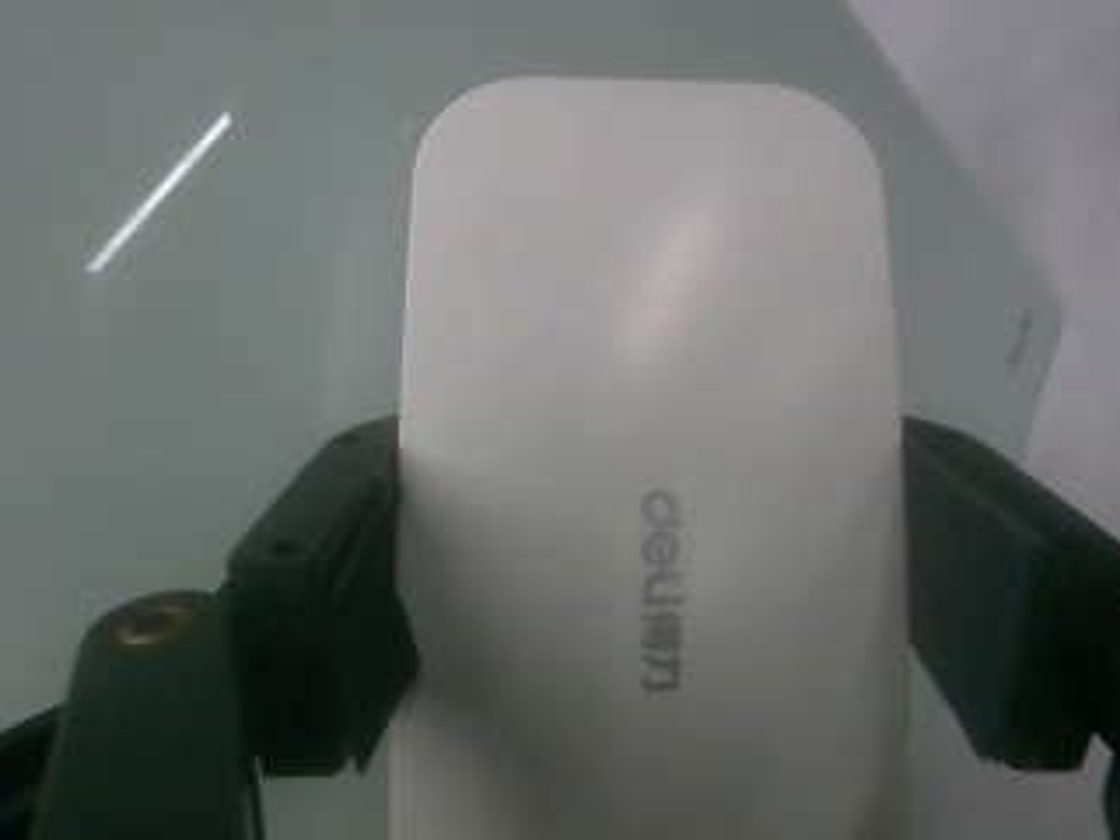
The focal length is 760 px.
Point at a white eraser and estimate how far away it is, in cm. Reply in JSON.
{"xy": [656, 533], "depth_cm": 8.4}
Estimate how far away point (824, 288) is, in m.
0.089
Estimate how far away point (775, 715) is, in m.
0.079
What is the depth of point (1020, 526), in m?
0.069
